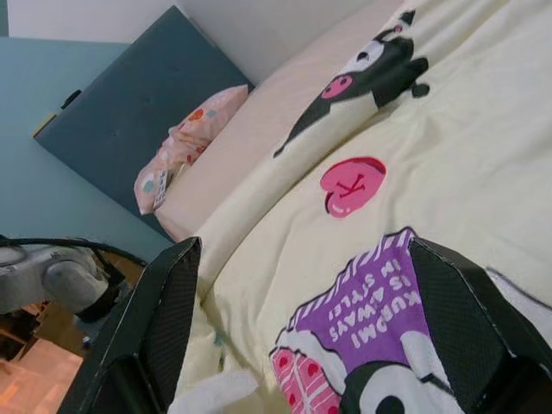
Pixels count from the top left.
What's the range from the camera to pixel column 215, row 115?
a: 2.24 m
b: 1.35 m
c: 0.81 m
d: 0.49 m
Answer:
b
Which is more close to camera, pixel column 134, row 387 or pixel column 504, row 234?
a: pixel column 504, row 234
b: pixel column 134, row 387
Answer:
b
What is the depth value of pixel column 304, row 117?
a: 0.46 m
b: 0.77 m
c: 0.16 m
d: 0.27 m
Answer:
a
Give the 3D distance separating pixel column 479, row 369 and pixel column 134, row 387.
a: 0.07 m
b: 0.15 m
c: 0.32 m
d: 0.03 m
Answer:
a
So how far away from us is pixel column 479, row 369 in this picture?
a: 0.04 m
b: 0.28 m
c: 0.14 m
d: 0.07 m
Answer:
d
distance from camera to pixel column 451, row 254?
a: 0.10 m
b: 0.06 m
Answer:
a
